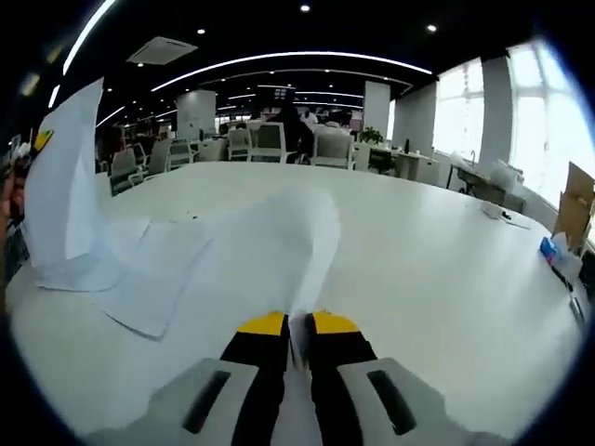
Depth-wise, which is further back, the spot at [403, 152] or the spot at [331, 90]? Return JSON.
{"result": "spot at [331, 90]"}
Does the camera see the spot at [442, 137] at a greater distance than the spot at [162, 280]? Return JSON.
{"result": true}
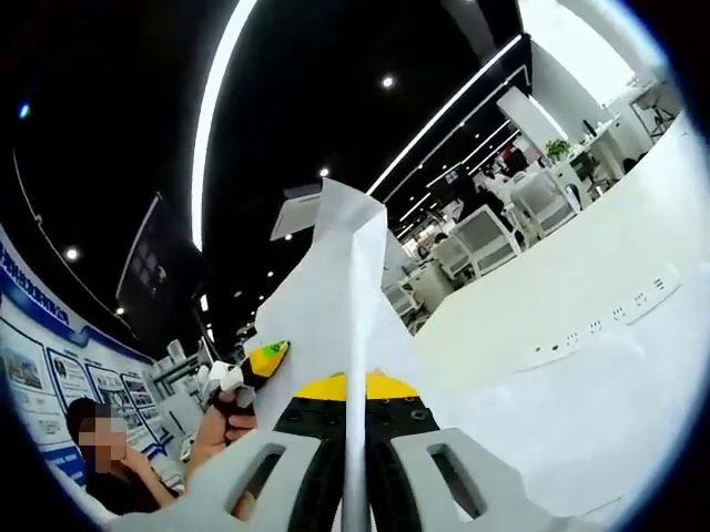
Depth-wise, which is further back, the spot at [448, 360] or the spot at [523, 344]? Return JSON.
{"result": "spot at [448, 360]"}
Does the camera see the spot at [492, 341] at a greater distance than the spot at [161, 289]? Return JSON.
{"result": false}
